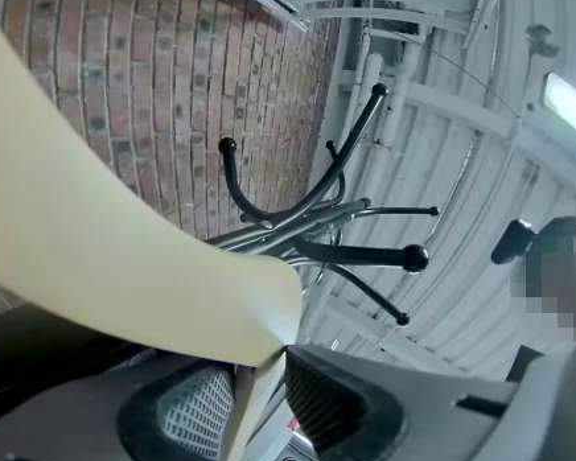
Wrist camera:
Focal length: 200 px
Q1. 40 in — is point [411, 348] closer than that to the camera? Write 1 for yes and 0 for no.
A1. 0

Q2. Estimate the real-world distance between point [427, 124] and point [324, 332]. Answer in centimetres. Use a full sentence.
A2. Measured in 3D, the distance from point [427, 124] to point [324, 332] is 235.1 cm.

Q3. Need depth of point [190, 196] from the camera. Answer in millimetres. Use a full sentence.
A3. Point [190, 196] lies at roughly 633 mm from the camera.

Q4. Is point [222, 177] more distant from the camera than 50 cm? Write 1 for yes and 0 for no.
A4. 1

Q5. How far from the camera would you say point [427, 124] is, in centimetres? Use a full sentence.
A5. Point [427, 124] has a depth from the camera of 117.8 cm.

